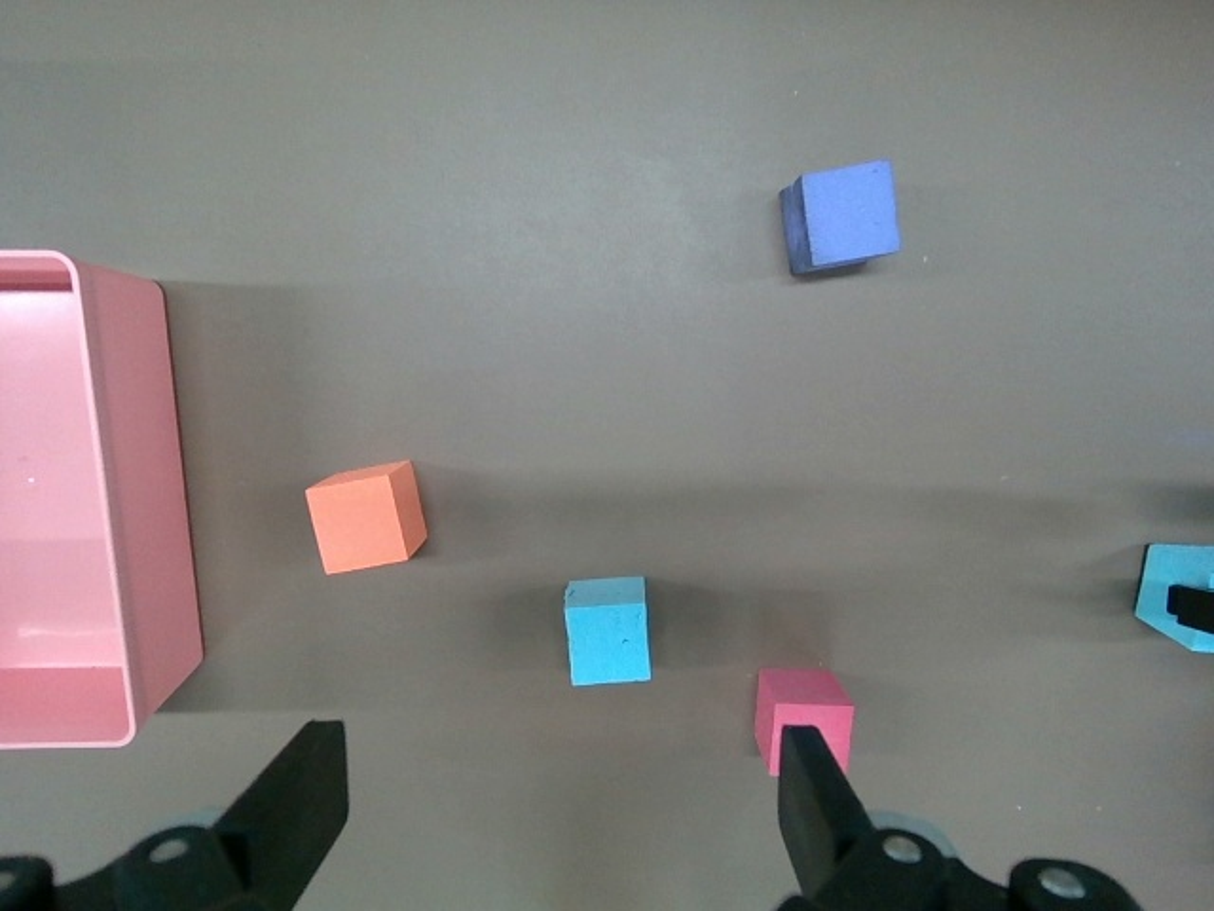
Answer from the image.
Before I do anything, I need to know how wide the block near (368, 522) is.

7.7 centimetres.

